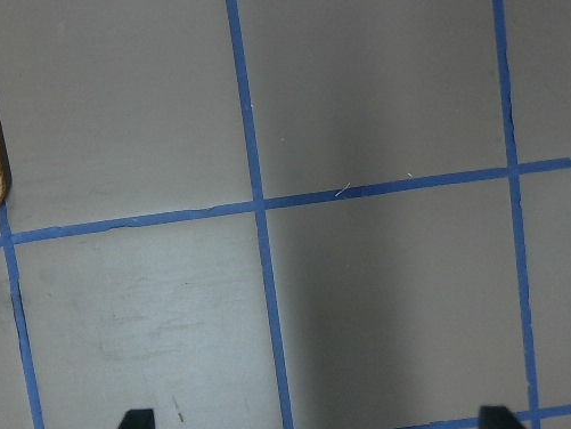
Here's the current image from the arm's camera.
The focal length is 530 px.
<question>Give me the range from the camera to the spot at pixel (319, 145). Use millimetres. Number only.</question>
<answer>494</answer>
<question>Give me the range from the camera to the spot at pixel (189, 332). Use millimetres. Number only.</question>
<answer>502</answer>
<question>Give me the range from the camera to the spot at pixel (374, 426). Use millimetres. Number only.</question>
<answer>512</answer>
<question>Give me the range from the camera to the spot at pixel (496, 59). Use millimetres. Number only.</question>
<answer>493</answer>
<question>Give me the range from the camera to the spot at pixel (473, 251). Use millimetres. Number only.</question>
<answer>503</answer>
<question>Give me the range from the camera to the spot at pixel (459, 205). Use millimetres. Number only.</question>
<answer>500</answer>
